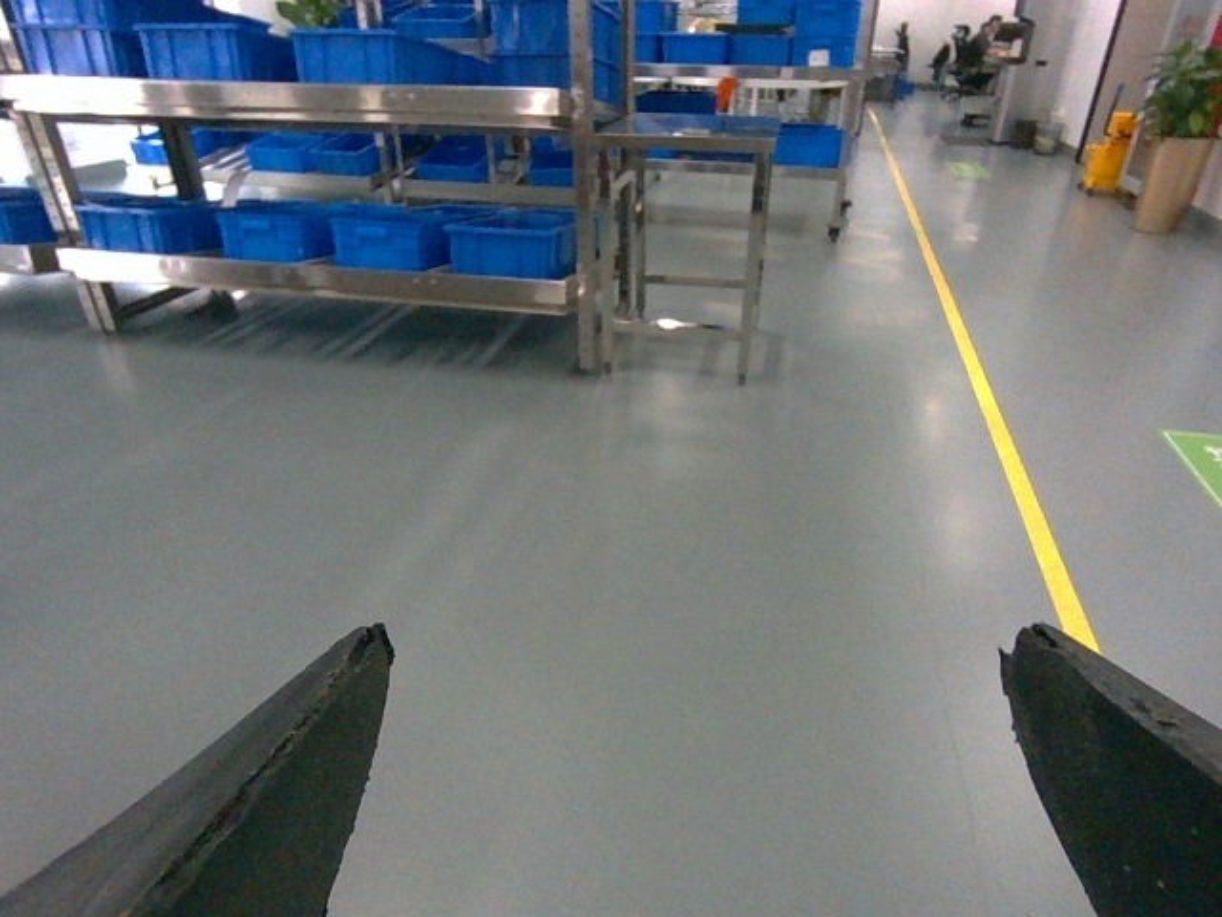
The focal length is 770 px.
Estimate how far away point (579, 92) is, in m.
2.17
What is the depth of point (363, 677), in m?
0.09
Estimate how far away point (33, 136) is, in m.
2.54
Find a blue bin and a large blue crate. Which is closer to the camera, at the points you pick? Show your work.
Blue bin: at (117, 224), depth ≈ 260.1 cm
Large blue crate: at (520, 243), depth ≈ 235.2 cm
Depths: 235.2 < 260.1
Closer to the camera: large blue crate
